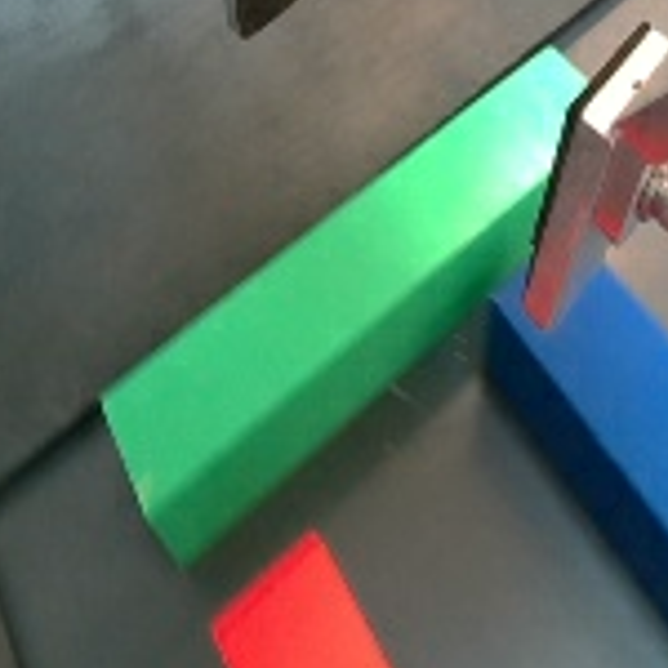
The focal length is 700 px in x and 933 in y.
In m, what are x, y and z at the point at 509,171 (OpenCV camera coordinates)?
(0.064, -0.045, 0.251)

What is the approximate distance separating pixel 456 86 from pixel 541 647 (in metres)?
0.175

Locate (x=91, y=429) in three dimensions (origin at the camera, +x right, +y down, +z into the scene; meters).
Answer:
(-0.092, 0.027, 0.269)

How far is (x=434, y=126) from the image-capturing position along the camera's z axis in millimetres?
302

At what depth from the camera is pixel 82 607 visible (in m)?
0.242

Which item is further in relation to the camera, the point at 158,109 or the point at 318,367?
the point at 158,109

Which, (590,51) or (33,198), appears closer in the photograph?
(33,198)

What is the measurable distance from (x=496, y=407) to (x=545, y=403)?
28mm

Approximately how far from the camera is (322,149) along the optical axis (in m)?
0.284

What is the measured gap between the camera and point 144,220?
0.865ft

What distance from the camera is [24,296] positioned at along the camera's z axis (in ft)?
0.830

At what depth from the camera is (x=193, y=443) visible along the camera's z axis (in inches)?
8.73

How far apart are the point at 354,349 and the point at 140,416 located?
0.233 ft

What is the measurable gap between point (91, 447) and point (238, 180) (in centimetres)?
9.4

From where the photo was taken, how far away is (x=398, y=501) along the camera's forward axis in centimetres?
24.6

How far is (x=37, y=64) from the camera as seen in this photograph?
9.73 inches

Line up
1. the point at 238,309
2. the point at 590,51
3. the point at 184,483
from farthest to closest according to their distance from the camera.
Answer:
the point at 590,51, the point at 238,309, the point at 184,483

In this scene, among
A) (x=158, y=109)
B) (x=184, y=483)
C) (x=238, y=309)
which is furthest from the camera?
(x=158, y=109)

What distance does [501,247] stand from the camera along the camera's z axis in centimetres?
25.9

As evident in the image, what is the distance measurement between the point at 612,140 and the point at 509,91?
17.3 centimetres

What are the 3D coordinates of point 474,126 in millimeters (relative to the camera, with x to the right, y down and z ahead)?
(54, -59, 262)

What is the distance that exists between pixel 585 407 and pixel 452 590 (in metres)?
0.063

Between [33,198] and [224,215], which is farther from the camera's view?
[224,215]
